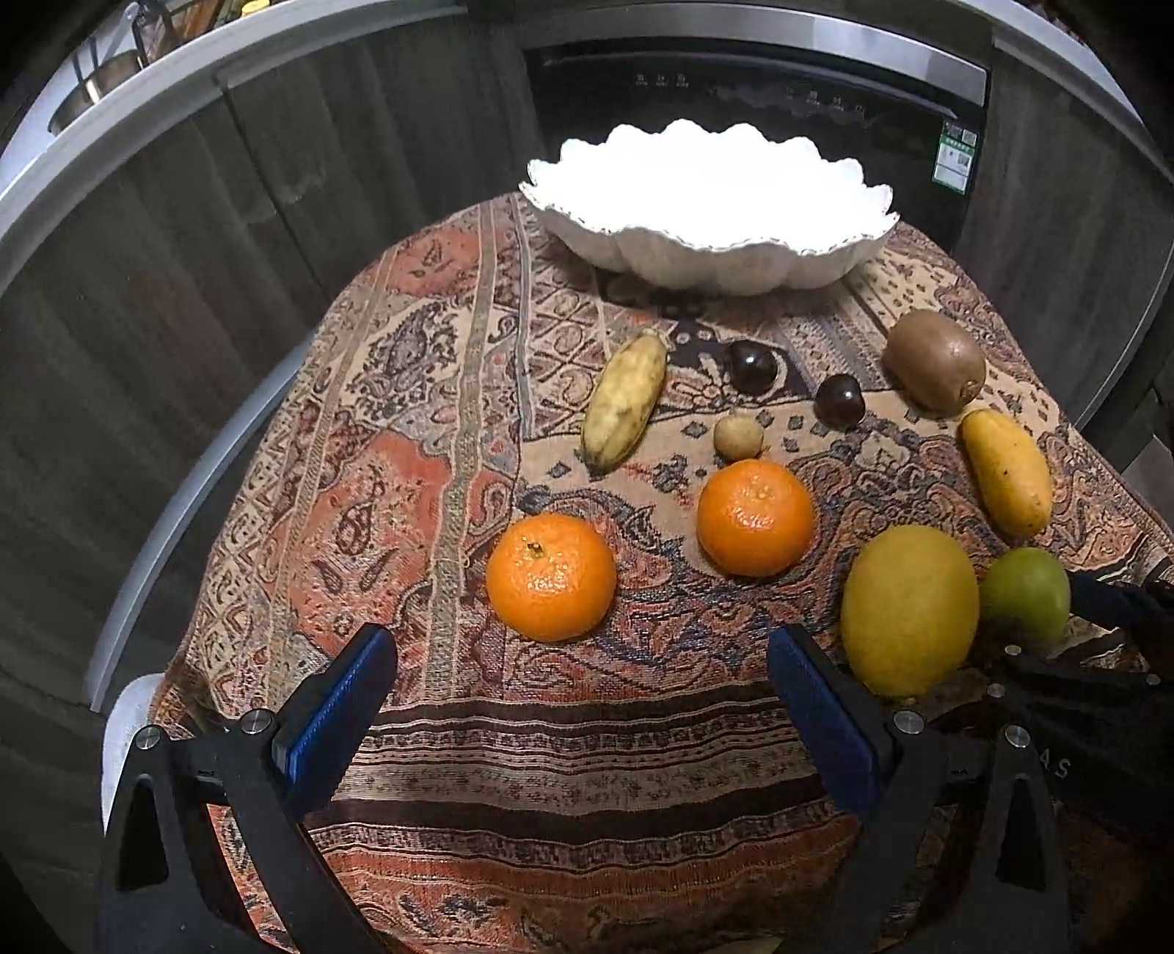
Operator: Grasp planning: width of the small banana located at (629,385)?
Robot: 2.9 centimeters
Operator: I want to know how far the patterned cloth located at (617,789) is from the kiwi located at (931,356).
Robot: 25.0 centimeters
